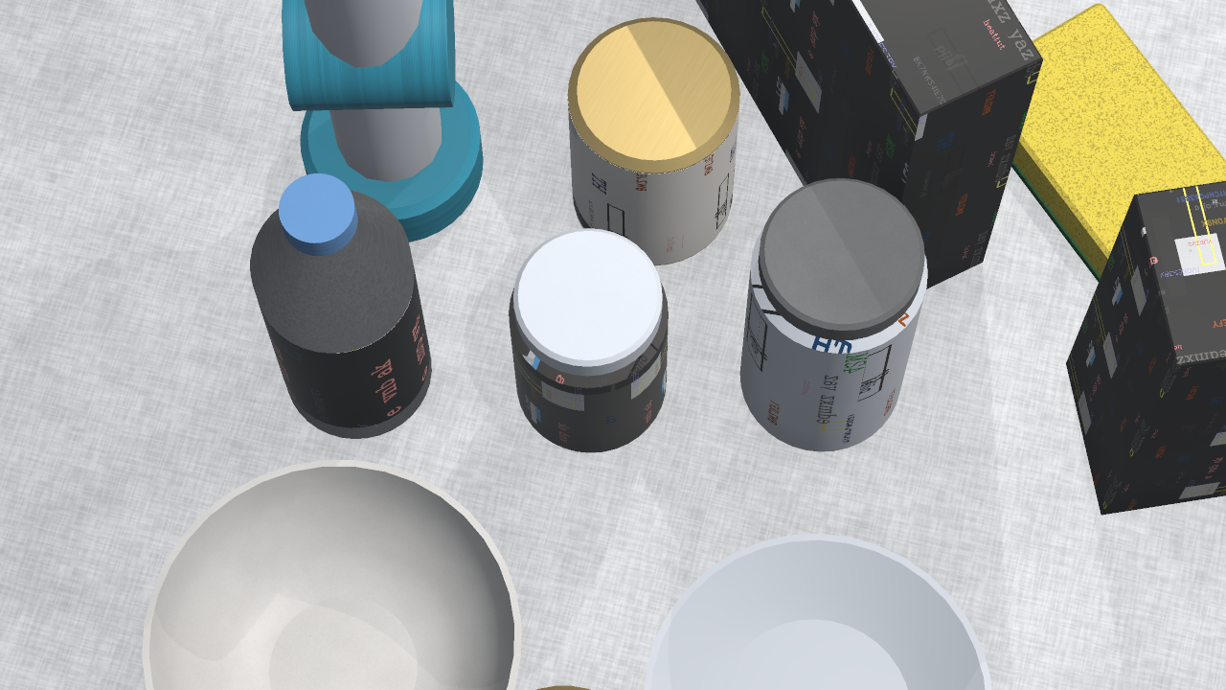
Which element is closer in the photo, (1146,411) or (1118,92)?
(1146,411)

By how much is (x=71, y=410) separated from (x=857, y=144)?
375 mm

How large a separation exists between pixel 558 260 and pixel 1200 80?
0.346m

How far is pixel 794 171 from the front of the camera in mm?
1310

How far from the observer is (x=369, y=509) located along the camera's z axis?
4.011ft

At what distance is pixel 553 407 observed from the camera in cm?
121.1

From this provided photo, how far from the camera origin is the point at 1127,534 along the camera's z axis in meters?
1.246

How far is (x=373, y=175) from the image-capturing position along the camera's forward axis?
1.268m

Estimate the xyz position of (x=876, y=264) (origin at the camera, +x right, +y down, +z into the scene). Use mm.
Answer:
(106, -32, 1132)

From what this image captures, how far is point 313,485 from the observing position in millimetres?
1213

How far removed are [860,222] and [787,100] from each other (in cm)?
14.1

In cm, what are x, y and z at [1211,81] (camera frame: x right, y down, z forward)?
(28.1, -12.4, 132.5)

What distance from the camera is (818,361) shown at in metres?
1.152

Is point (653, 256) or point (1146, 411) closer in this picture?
point (1146, 411)

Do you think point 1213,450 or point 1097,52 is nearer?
point 1213,450

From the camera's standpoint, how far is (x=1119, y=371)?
1171mm

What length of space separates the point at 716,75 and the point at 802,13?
0.159ft
